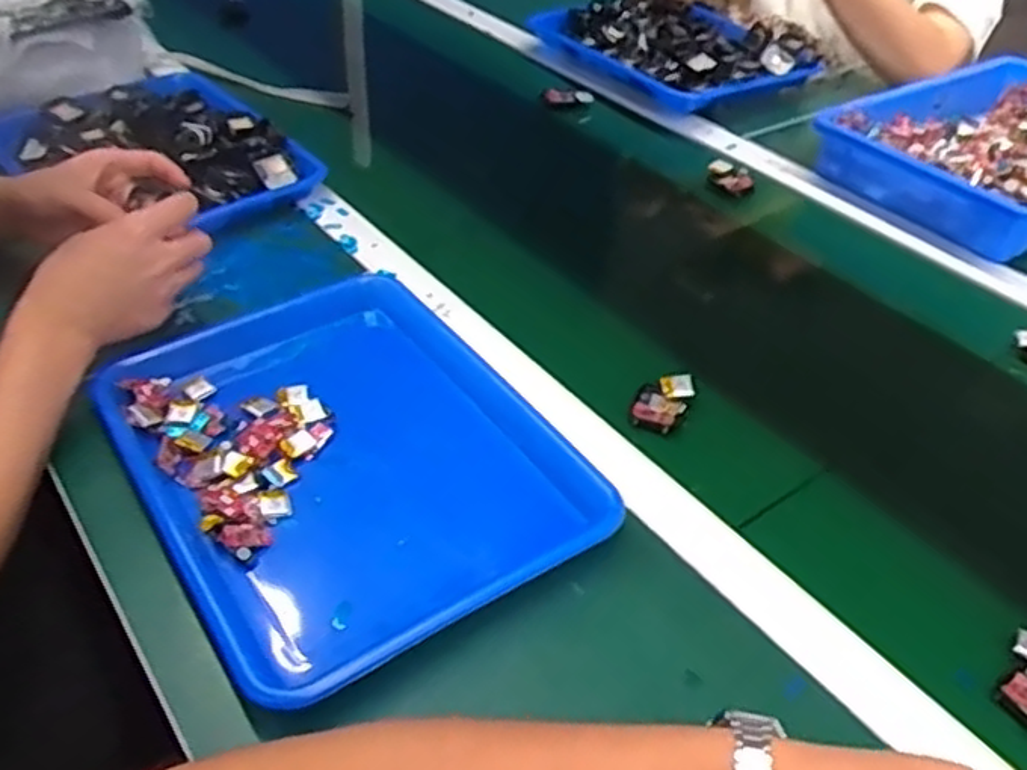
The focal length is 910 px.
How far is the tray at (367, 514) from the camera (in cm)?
63.7
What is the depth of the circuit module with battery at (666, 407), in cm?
68.1
